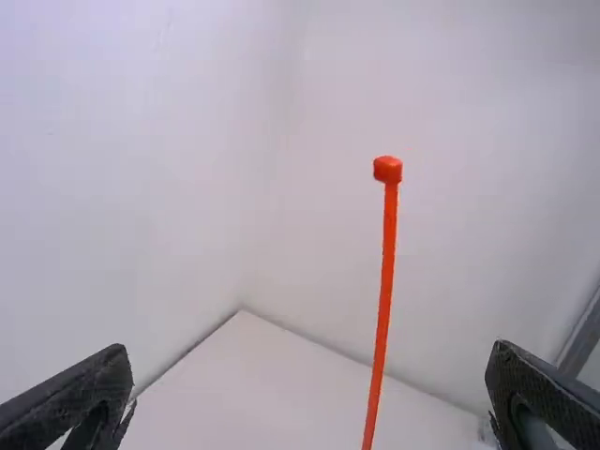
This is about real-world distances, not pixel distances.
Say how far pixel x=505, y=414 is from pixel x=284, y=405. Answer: 0.757 m
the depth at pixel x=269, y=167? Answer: 0.933 m
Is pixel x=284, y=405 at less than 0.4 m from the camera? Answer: No
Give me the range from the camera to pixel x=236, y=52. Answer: 0.648 m
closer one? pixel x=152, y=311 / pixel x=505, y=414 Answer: Pixel x=505, y=414
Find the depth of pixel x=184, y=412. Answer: 0.677 m
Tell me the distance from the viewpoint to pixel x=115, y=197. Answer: 0.496 m
